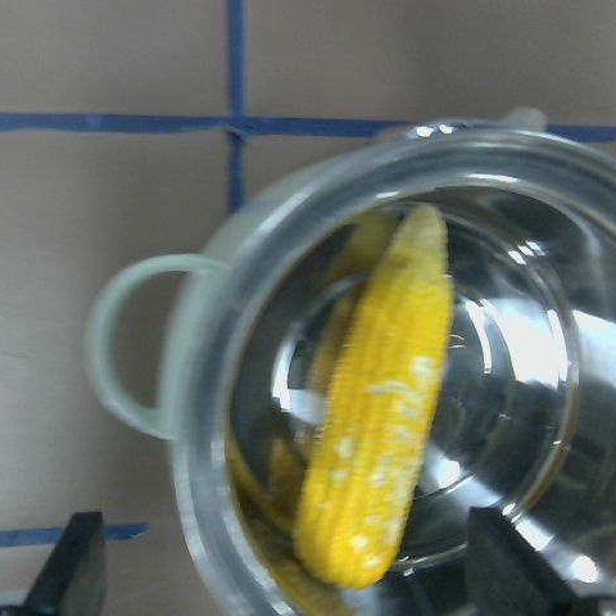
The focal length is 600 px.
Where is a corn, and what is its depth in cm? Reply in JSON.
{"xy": [383, 390], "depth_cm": 26.4}
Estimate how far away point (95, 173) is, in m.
0.334
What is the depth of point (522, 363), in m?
0.332
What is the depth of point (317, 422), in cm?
32.0
